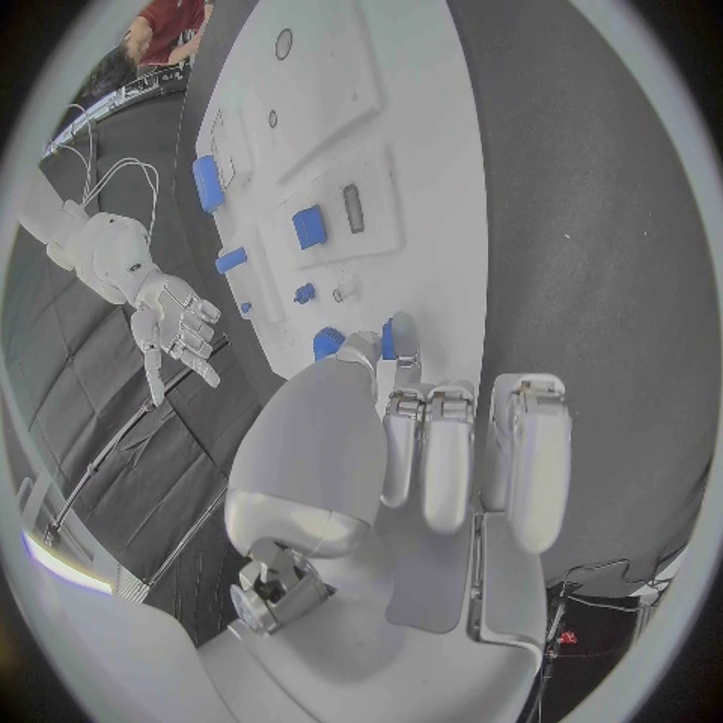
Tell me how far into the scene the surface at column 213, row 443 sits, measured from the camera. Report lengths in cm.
about 100.4 cm
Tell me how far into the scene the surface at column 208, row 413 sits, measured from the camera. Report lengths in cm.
about 99.5 cm
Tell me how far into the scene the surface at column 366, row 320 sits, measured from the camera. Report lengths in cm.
about 17.0 cm
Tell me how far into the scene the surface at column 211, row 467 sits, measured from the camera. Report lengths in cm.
about 94.2 cm
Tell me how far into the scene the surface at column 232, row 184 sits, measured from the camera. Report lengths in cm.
about 16.2 cm
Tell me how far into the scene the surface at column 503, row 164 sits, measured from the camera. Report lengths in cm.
about 6.9 cm
